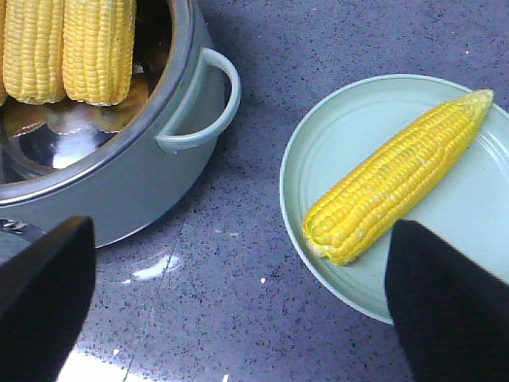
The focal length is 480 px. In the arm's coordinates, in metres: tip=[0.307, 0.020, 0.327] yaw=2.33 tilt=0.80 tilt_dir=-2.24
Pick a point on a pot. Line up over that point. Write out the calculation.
Pot: at (42, 165)
Where the gripper would land: (289, 319)
Error right in the picture ≈ -0.198 m
Error up in the picture ≈ 0.115 m
Picture right, in the arm's axes = (cos(yaw), sin(yaw)) = (cos(2.33), sin(2.33)) = (-0.688, 0.725)
Picture up, in the arm's axes = (-sin(yaw), cos(yaw)) = (-0.725, -0.688)
Move = error right · picture right + error up · picture up = -0.198 · (-0.688, 0.725) + 0.115 · (-0.725, -0.688) = (0.053, -0.223) m
Goal = tip + move = (0.307, 0.020) + (0.053, -0.223) = (0.360, -0.203) m
Length of the move = √(0.053² + (-0.223)²) = 0.229 m
Lined up to begin with (within 0.02 m)? 0.229 ≥ 0.02, so no
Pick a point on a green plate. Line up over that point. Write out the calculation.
Green plate: at (492, 207)
Where the gripper would land: (289, 319)
Error right in the picture ≈ 0.155 m
Error up in the picture ≈ 0.080 m
Picture right, in the arm's axes = (cos(yaw), sin(yaw)) = (cos(2.33), sin(2.33)) = (-0.688, 0.725)
Picture up, in the arm's axes = (-sin(yaw), cos(yaw)) = (-0.725, -0.688)
Move = error right · picture right + error up · picture up = 0.155 · (-0.688, 0.725) + 0.080 · (-0.725, -0.688) = (-0.165, 0.057) m
Goal = tip + move = (0.307, 0.020) + (-0.165, 0.057) = (0.142, 0.077) m
Length of the move = √((-0.165)² + 0.057²) = 0.175 m
Lined up to begin with (within 0.02 m)? 0.175 ≥ 0.02, so no
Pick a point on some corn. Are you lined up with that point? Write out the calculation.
Corn: at (389, 183)
Where the gripper would land: (289, 319)
Error right in the picture ≈ 0.074 m
Error up in the picture ≈ 0.087 m
Picture right, in the arm's axes = (cos(yaw), sin(yaw)) = (cos(2.33), sin(2.33)) = (-0.688, 0.725)
Picture up, in the arm's axes = (-sin(yaw), cos(yaw)) = (-0.725, -0.688)
Move = error right · picture right + error up · picture up = 0.074 · (-0.688, 0.725) + 0.087 · (-0.725, -0.688) = (-0.114, -0.006) m
Goal = tip + move = (0.307, 0.020) + (-0.114, -0.006) = (0.193, 0.014) m
Length of the move = √((-0.114)² + (-0.006)²) = 0.114 m
Lined up (within 0.02 m)? 0.114 ≥ 0.02, so no
